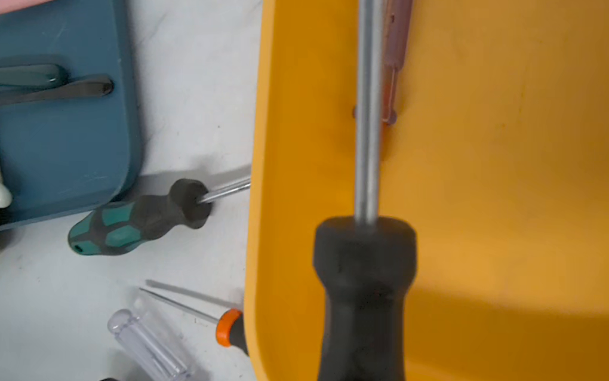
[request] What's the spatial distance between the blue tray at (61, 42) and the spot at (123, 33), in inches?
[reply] 2.8
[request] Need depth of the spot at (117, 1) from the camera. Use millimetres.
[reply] 272
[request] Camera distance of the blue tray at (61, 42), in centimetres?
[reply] 31.2
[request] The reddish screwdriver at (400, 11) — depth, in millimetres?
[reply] 173
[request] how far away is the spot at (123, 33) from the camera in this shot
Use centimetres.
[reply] 27.1
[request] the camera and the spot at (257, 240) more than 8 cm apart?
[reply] yes
